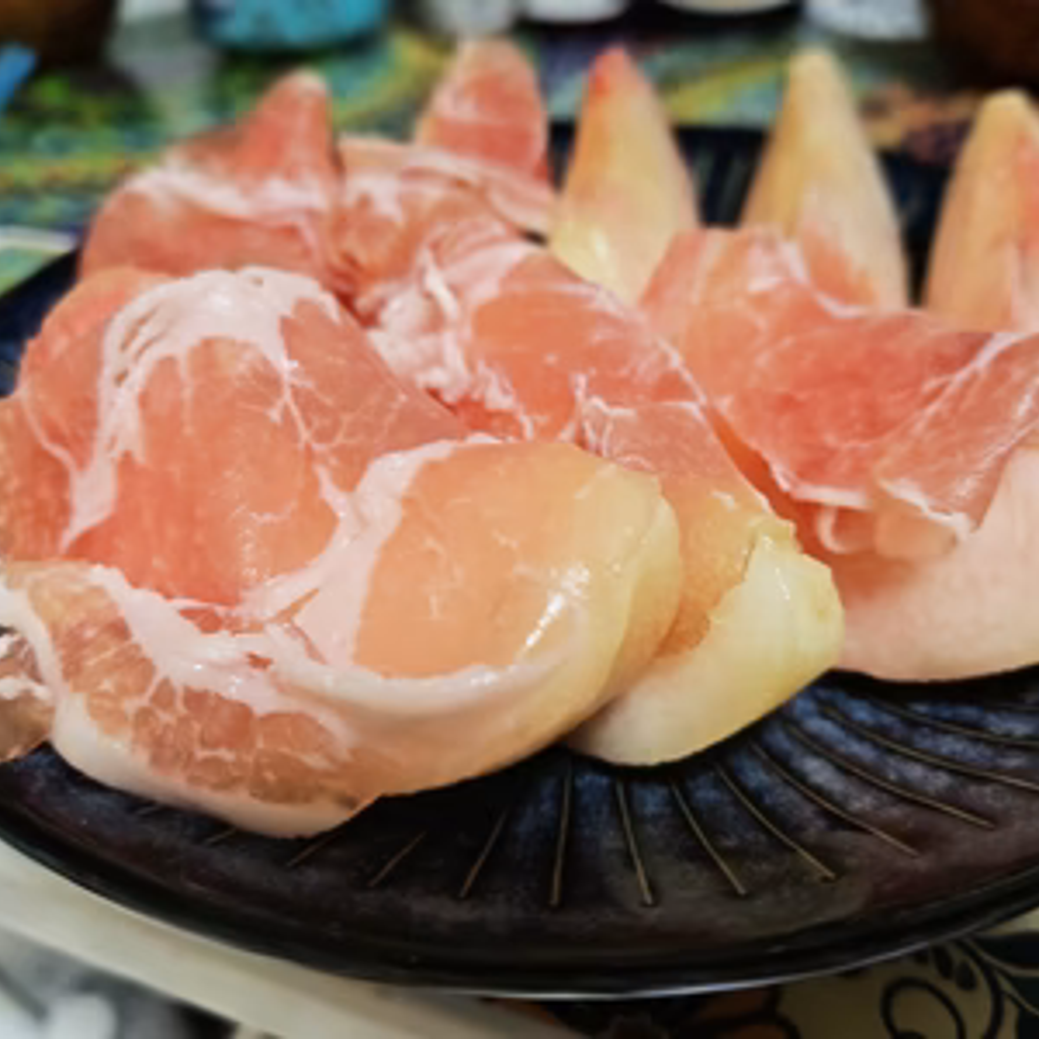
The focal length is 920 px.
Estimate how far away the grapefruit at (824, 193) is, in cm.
21.4
